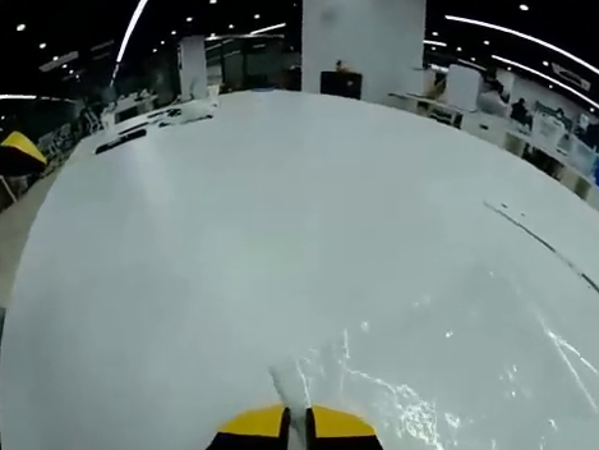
Input: What's the depth to the spot at pixel 340,118 (cm)? A rough figure will do.
Output: 72
Input: whats closer to the camera the spot at pixel 238,243 or the spot at pixel 452,444
Output: spot at pixel 452,444
Input: Need depth of the spot at pixel 247,177 from the camera. (in cm) A rough figure will do.
Output: 35
